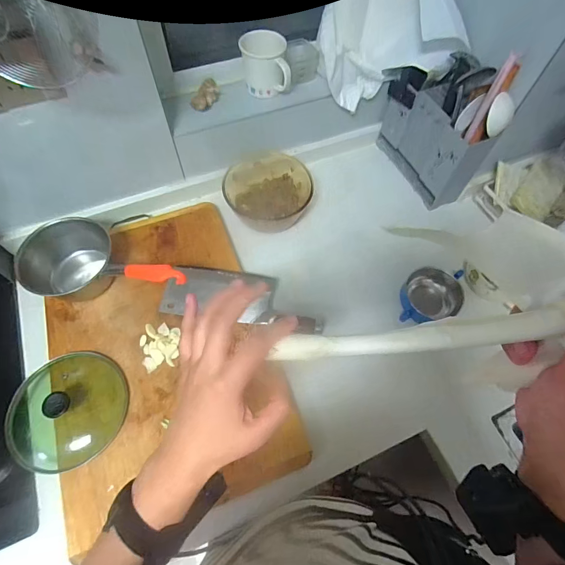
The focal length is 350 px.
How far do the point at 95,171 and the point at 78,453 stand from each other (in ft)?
1.708

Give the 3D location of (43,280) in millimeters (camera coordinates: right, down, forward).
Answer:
(-447, -4, 656)

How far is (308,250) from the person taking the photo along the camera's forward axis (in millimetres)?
757

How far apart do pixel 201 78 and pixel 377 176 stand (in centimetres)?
46.3

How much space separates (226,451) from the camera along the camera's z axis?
26.5 cm

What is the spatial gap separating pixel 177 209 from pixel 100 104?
0.878 feet

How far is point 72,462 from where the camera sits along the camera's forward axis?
53.8cm

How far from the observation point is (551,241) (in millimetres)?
220

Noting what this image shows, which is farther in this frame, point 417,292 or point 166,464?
point 417,292

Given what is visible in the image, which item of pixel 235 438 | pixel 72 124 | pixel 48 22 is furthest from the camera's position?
pixel 72 124

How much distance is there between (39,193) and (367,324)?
716mm

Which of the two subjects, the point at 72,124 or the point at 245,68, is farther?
the point at 245,68

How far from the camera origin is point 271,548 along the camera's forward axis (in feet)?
0.958

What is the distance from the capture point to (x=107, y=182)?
0.732 meters

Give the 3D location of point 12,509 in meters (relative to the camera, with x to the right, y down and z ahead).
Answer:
(-0.531, 0.446, 0.690)

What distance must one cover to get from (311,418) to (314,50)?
0.752 m

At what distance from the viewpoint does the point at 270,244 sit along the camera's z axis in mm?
766

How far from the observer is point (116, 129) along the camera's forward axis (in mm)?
642

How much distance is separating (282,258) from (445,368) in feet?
1.218

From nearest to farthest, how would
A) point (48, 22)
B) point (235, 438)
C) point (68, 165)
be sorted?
point (235, 438) → point (48, 22) → point (68, 165)

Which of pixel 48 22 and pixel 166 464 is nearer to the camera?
pixel 166 464

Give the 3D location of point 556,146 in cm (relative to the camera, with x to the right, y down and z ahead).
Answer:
(63.3, -31.4, 81.4)

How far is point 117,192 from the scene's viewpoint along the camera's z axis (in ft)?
2.458
